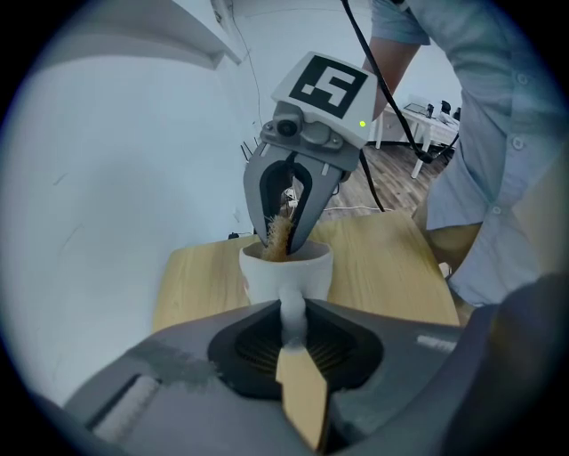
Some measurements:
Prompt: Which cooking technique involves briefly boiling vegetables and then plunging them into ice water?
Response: Blanching

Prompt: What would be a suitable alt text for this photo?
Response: A gripper lowers a tan, bristly item into a white cup while another gripper reaches in from the foreground.

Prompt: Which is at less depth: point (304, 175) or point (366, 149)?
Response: Point (304, 175).

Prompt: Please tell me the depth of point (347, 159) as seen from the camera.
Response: 11.8 cm.

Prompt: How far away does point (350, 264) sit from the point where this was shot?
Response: 20.0 cm.

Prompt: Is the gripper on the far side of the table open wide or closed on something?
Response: Closed on something

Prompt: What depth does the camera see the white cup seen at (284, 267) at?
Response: 11.8 cm.

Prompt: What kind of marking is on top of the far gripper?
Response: A black-and-white square code marker

